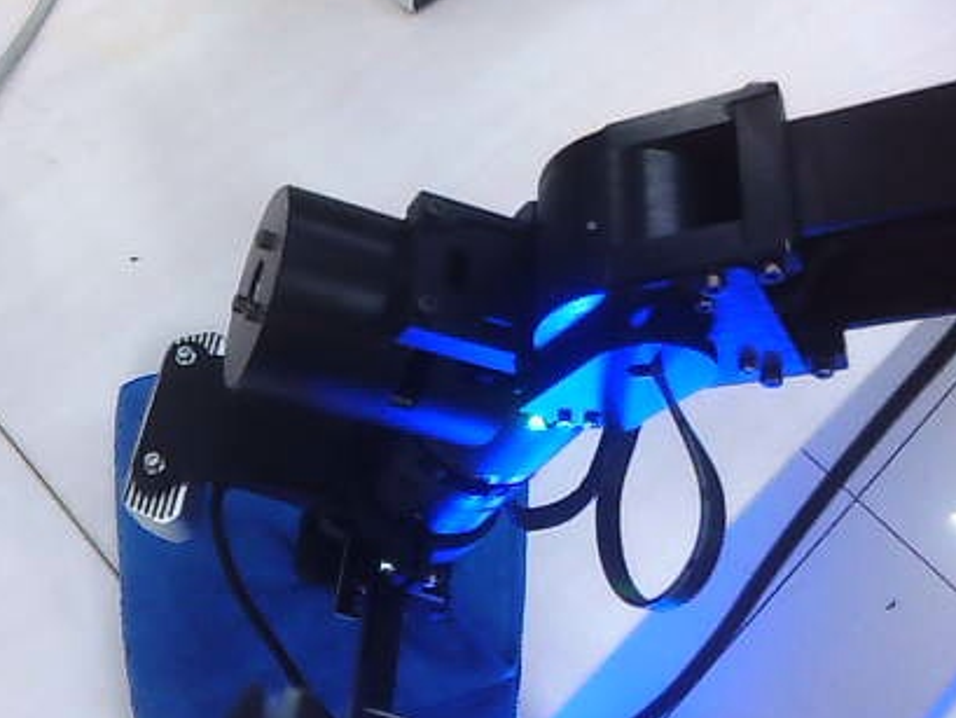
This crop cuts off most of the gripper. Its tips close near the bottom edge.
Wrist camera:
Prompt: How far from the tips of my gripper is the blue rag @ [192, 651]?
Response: That's about 14.5 in.

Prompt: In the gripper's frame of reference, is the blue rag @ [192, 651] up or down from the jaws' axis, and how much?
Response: Go 10.5 in down.

